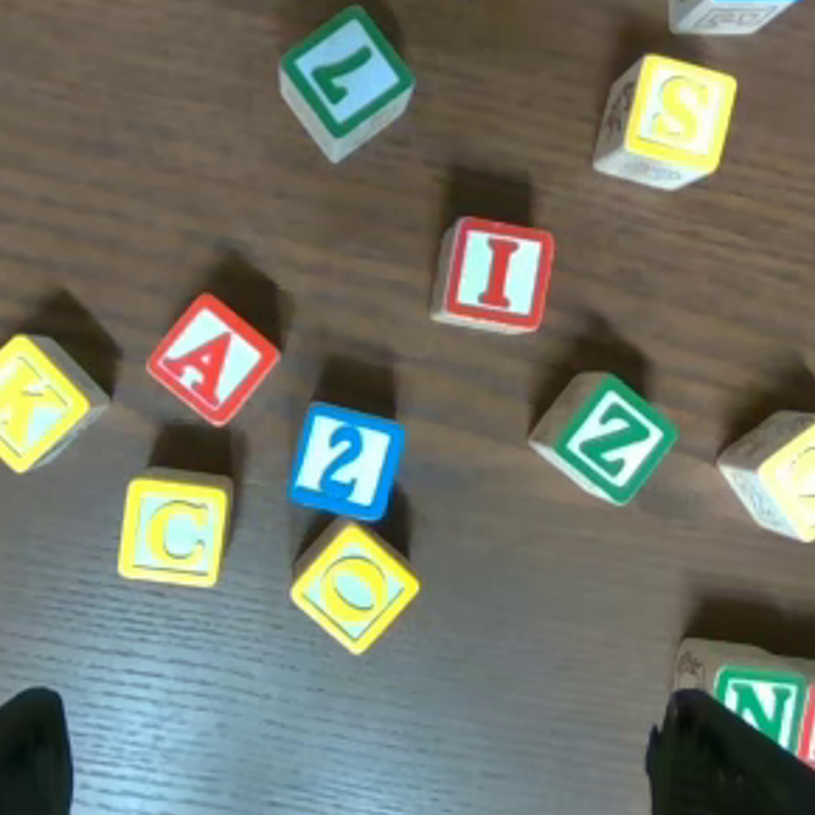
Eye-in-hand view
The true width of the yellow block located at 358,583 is thirty-two millimetres.
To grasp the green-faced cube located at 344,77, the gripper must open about thirty-four millimetres.
